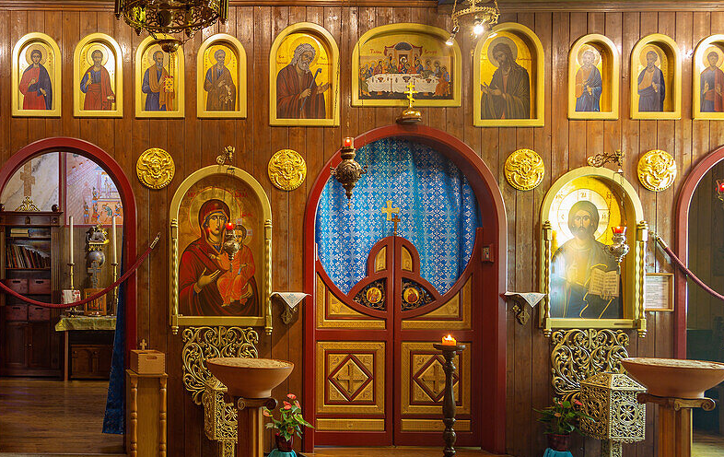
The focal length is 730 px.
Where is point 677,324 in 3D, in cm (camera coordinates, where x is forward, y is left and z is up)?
(710, -303, -92)

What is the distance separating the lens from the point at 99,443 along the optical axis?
7235 mm

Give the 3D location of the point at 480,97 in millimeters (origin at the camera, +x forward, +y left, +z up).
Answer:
(7107, -1150, 1280)

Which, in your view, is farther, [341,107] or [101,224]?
[101,224]

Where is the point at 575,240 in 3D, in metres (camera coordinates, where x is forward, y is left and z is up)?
(7.14, -2.07, -0.12)

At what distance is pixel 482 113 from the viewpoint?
7117mm

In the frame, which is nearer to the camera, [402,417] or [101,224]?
[402,417]

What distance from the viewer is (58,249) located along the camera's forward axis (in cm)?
1183

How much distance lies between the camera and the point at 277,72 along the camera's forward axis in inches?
274

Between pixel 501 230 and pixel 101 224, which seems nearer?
pixel 501 230

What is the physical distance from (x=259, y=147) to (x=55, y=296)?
21.5ft

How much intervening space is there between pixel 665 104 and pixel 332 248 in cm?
355

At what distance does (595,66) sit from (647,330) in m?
2.61

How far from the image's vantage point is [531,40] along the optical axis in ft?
23.3

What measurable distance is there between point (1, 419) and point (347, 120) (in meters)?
5.42

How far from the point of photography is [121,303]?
22.8ft

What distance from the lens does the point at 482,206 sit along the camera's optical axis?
288 inches

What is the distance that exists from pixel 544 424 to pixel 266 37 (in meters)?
4.56

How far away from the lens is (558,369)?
23.0ft

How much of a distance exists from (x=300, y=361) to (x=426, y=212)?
195cm

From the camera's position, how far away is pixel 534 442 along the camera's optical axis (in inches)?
278
